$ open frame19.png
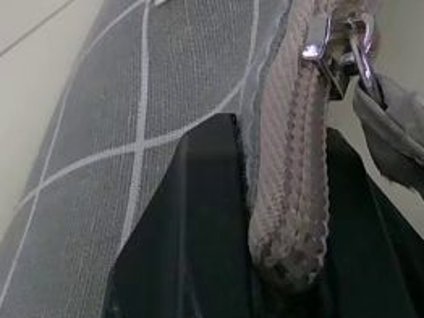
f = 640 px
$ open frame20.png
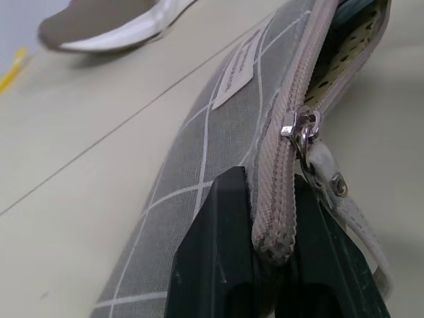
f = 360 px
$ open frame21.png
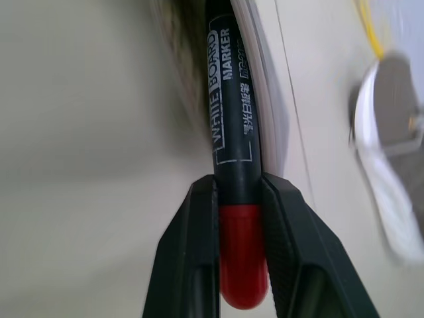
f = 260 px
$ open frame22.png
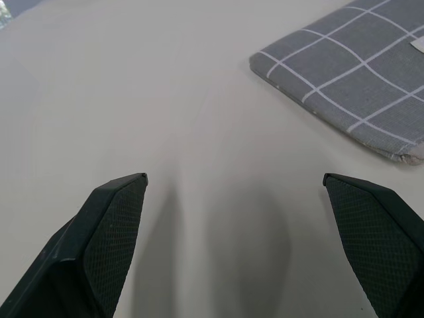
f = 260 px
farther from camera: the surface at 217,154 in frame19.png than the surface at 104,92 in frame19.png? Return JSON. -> {"result": false}
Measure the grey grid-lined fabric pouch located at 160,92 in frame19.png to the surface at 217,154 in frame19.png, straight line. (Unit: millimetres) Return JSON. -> {"result_mm": 59}
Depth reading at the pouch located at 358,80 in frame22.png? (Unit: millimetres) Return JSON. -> {"result_mm": 157}
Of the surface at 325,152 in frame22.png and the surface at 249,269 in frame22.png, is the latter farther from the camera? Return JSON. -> {"result": false}
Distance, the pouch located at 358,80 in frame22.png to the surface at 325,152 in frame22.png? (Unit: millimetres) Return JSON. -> {"result_mm": 58}
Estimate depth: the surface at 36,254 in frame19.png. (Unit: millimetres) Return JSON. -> {"result_mm": 136}
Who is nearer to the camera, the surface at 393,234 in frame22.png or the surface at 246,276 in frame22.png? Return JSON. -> {"result": "surface at 393,234 in frame22.png"}
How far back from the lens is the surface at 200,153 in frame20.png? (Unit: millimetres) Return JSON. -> {"result_mm": 141}
